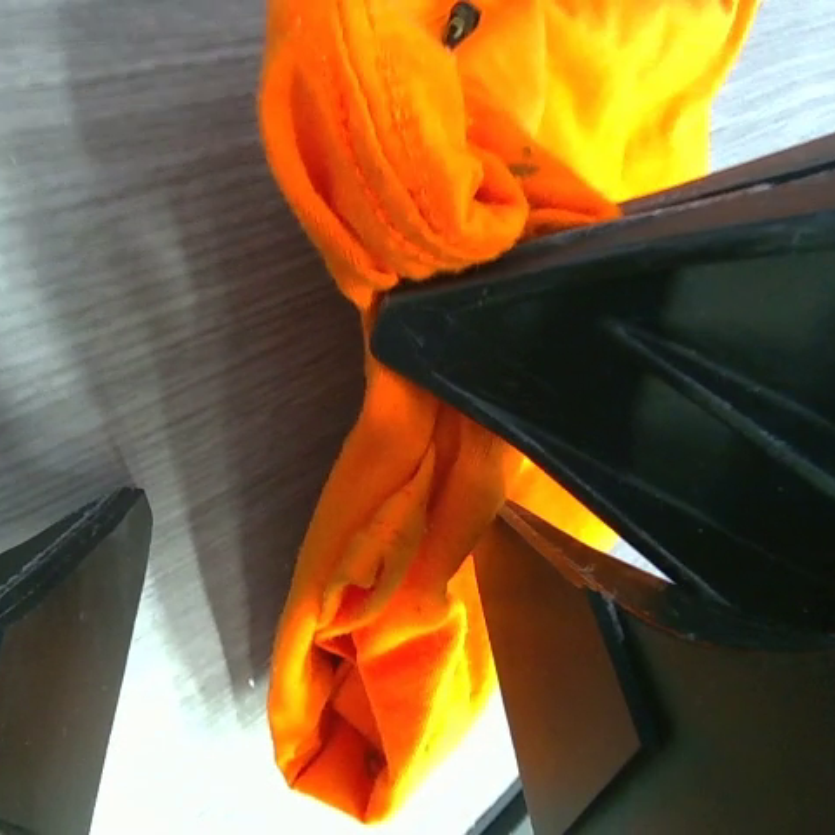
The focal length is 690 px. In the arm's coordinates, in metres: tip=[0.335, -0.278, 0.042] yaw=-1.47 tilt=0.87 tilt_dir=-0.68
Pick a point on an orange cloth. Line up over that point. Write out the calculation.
Orange cloth: at (416, 152)
Going straight down, the gripper lands at: (308, 504)
Error right in the image ≈ -0.021 m, ignoring height (the point only appears right of the landing spot because of the viewpoint)
Error up in the image ≈ 0.068 m
Image right, in the arm's axes = (cos(yaw), sin(yaw)) = (cos(-1.47), sin(-1.47)) = (0.101, -0.995)
Image up, in the arm's axes = (-sin(yaw), cos(yaw)) = (0.995, 0.101)
Move = error right × image right + error up × image up = -0.021 × (0.101, -0.995) + 0.068 × (0.995, 0.101) = (0.066, 0.028) m
Goal = tip + move = (0.335, -0.278) + (0.066, 0.028) = (0.401, -0.250) m
Distance to move = √(0.066² + 0.028²) = 0.072 m
Lined up to begin with (within 0.02 m)? 0.072 ≥ 0.02, so no
